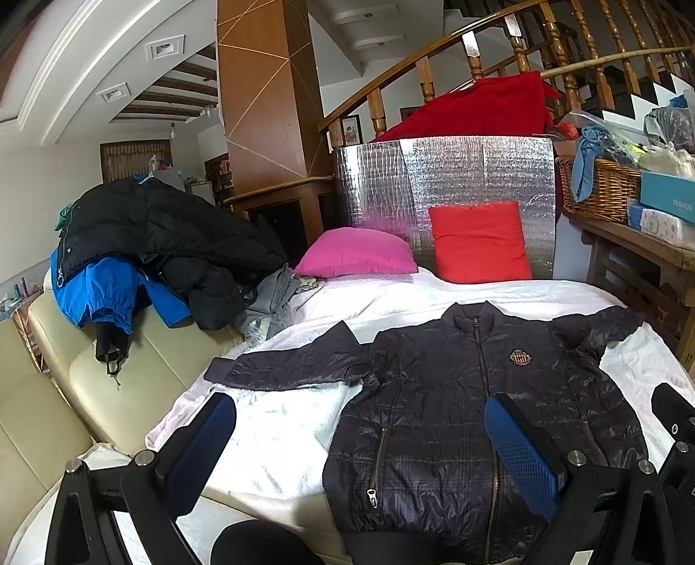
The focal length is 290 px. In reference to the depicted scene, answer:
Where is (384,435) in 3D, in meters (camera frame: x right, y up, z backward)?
(0.058, -0.247, -0.424)

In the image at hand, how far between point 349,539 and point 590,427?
0.433m

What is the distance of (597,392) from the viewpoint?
0.378m

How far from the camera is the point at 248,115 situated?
1.092 meters

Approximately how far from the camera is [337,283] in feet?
3.328

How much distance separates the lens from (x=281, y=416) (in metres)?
0.531

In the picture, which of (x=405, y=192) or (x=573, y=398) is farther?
(x=405, y=192)

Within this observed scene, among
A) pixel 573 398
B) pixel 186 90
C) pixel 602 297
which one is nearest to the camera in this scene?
pixel 573 398

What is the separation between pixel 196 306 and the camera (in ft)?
2.353

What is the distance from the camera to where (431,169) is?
1.212 m

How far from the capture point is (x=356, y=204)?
1344 millimetres

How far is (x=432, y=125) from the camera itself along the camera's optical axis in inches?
44.84

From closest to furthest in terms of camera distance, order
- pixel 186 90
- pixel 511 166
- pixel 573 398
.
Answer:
pixel 573 398
pixel 511 166
pixel 186 90

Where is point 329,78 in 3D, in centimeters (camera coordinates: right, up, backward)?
(-28.9, 298.5, -349.2)

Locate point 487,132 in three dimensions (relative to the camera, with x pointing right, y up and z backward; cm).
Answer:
(61.6, 68.8, -108.5)

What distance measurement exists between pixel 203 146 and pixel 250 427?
5.183 meters

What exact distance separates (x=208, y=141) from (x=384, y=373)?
5163mm

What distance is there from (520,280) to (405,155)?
733mm

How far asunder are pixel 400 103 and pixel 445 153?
300.2cm

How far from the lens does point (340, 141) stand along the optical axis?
128.0cm

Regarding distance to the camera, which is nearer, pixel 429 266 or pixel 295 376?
pixel 295 376

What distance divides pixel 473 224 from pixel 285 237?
2.722ft

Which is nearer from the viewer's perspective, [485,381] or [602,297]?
[485,381]
